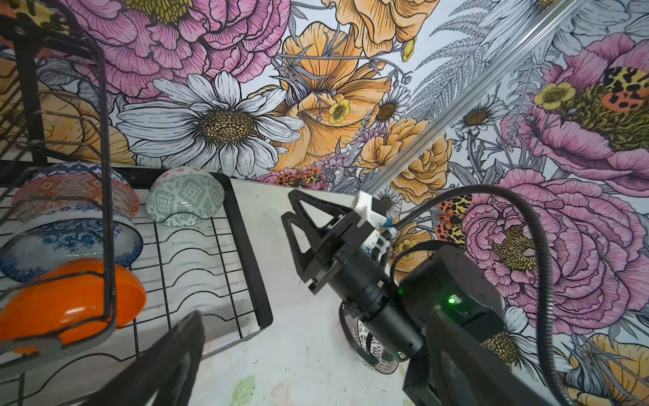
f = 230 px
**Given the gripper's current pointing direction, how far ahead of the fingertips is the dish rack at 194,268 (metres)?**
0.222 m.

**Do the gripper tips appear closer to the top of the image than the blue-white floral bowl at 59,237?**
No.

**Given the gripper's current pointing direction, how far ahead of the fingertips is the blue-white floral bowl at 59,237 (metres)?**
0.173 m.

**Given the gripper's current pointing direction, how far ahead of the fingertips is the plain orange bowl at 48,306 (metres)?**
0.087 m.

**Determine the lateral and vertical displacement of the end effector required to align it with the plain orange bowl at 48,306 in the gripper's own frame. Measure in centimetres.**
It's 25.7 cm left and 9.8 cm down in the gripper's frame.

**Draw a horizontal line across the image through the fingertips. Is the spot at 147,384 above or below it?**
The spot at 147,384 appears below the fingertips in the image.

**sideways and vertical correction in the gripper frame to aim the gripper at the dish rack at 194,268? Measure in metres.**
To line the gripper up with the dish rack at 194,268 in its own frame, it should move 0.201 m left and 0.179 m down.

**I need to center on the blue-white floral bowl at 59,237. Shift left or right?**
It's left for the blue-white floral bowl at 59,237.

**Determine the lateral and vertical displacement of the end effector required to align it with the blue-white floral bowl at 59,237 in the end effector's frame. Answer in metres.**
You'd move 0.326 m left and 0.085 m down.

